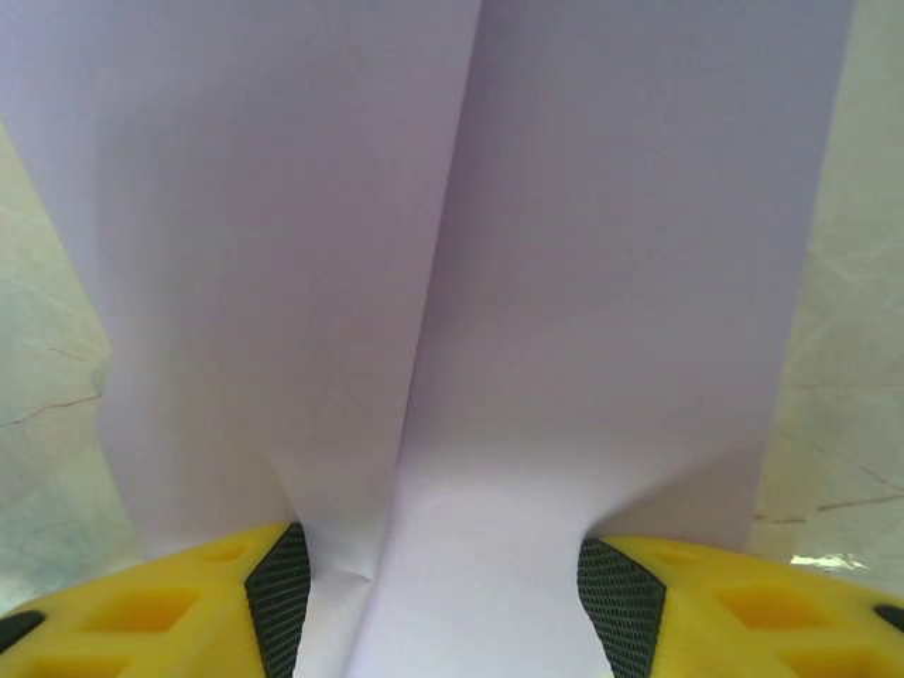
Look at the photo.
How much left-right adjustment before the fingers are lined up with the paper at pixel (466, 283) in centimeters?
0.1 cm to the right
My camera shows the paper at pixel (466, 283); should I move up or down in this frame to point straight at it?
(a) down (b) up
(b) up
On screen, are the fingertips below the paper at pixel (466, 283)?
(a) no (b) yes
(b) yes
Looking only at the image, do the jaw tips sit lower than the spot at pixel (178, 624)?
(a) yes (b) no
(b) no
